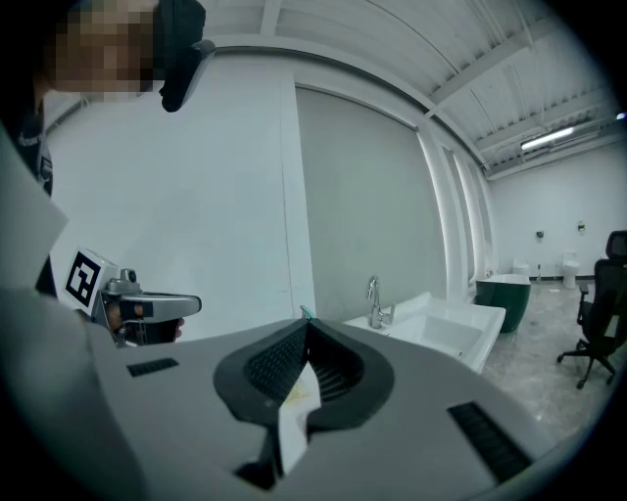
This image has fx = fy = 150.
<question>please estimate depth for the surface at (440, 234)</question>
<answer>The camera is 122.2 cm from the surface at (440, 234).</answer>
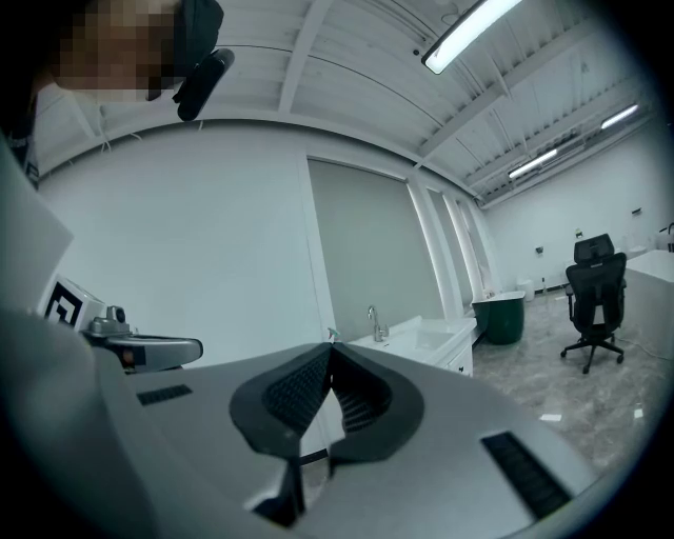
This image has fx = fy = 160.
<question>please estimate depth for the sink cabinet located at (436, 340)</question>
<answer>The camera is 87.8 cm from the sink cabinet located at (436, 340).</answer>
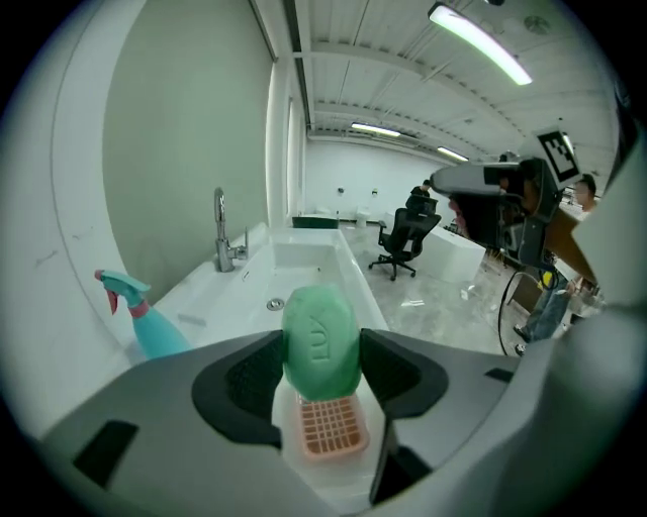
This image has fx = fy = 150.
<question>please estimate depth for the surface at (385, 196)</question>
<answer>The camera is 430.9 cm from the surface at (385, 196).</answer>
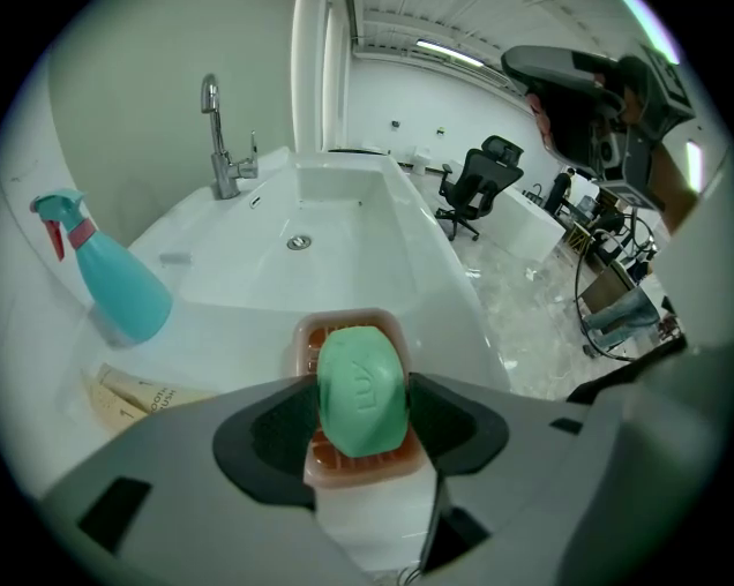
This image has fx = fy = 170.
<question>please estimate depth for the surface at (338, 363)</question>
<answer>The camera is 8.7 cm from the surface at (338, 363).</answer>
